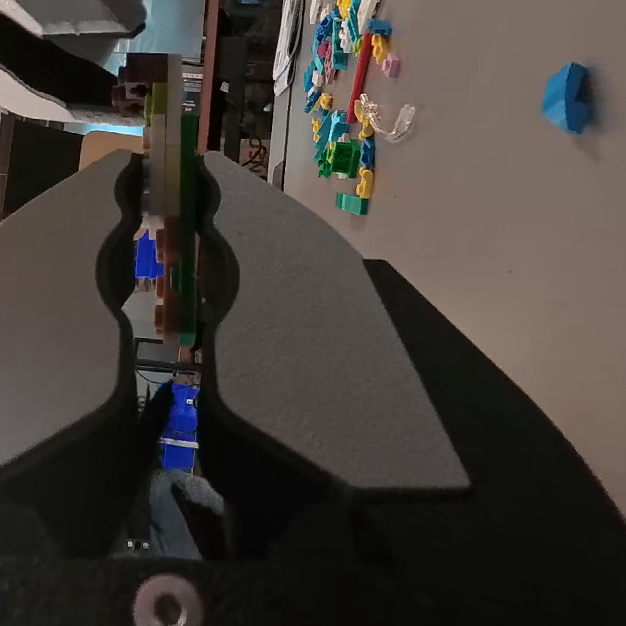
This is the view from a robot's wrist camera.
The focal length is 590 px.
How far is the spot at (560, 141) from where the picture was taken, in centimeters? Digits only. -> 14
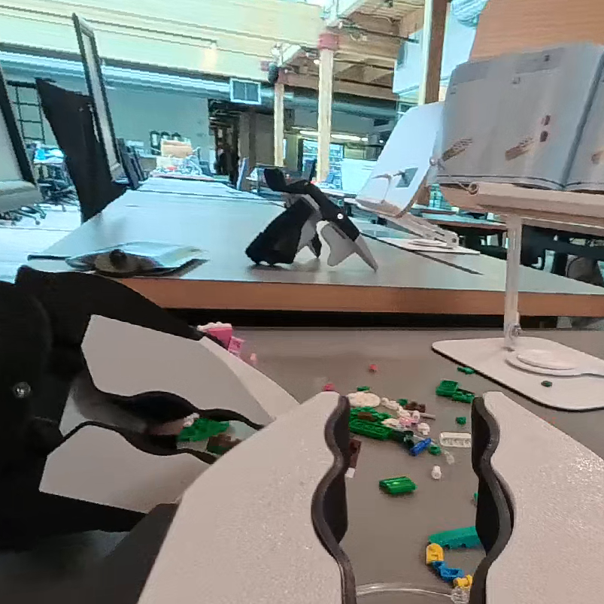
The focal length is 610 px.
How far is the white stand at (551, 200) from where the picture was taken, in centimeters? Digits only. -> 54
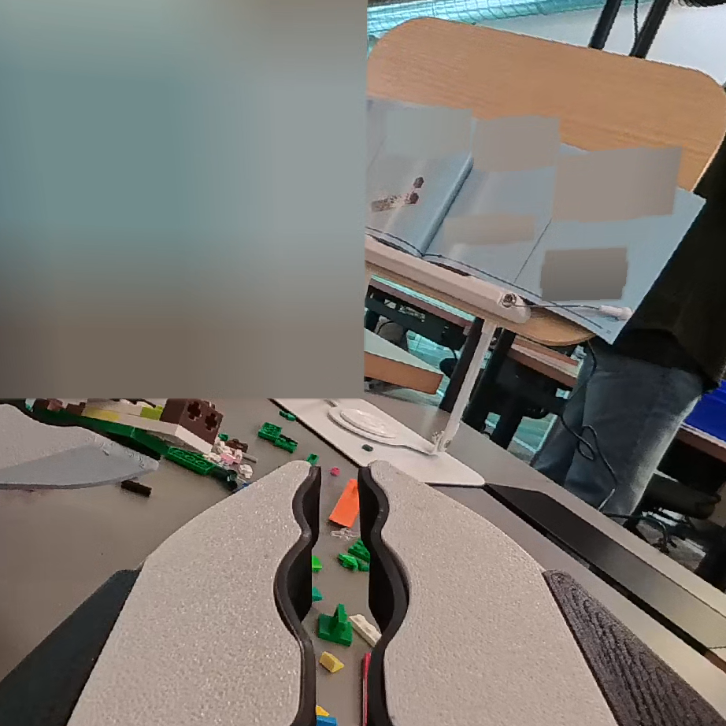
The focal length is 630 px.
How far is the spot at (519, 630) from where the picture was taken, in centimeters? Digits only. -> 8
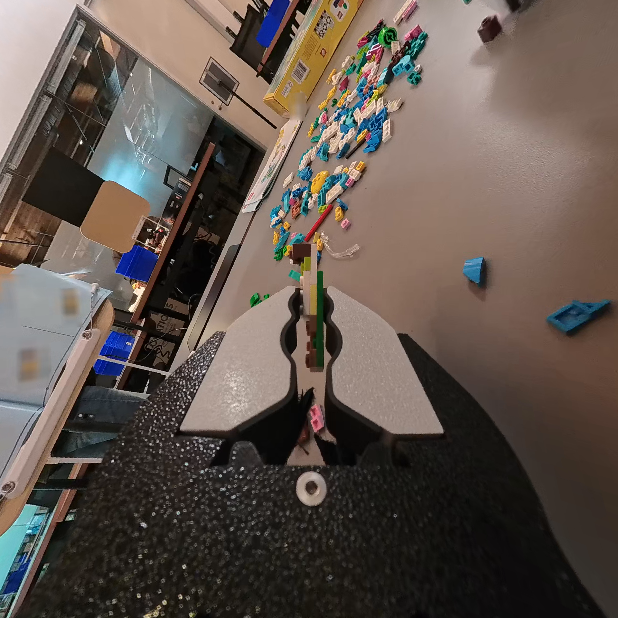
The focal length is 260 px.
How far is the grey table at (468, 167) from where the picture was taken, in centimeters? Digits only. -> 15
